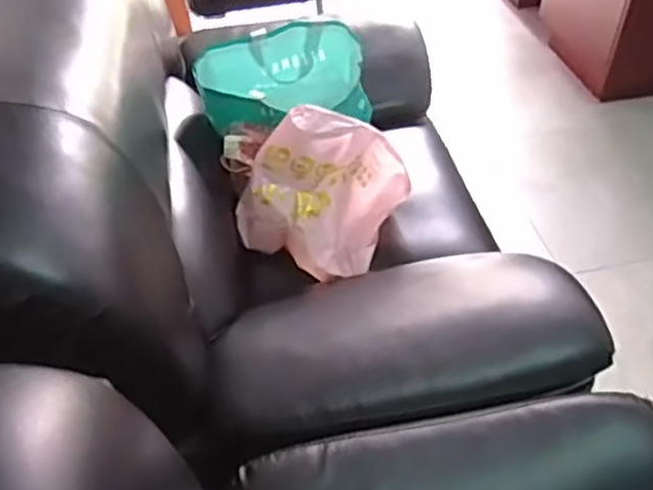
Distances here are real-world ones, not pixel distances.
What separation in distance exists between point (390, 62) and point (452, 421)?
42.83 inches

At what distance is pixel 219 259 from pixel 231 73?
45.0 centimetres

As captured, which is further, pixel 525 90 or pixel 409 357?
pixel 525 90

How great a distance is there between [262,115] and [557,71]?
5.726 feet

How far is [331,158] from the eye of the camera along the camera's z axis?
129.4 cm

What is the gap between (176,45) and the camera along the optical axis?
5.294 ft

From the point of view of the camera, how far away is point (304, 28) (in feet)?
4.68

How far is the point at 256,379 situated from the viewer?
37.76 inches

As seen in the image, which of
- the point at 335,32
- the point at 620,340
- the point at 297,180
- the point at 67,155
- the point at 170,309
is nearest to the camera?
the point at 67,155

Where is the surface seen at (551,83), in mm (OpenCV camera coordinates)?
(866, -620, 2687)

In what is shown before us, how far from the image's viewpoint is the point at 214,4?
227.7 centimetres

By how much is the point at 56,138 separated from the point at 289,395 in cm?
45.2

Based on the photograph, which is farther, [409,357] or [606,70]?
[606,70]

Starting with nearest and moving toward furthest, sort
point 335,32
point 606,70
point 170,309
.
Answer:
1. point 170,309
2. point 335,32
3. point 606,70

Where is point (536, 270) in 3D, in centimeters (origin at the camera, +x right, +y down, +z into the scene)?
(34.3, 4.1, 115.0)

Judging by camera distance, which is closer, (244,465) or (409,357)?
(244,465)

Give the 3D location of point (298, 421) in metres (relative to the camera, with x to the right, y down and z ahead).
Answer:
(-0.038, 0.238, 0.946)

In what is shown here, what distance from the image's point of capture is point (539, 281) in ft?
3.62

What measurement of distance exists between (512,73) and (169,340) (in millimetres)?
2222

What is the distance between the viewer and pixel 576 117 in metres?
2.53

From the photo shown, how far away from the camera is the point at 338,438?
0.91 m

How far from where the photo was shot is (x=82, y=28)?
1092 millimetres

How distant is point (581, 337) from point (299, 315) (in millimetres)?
416
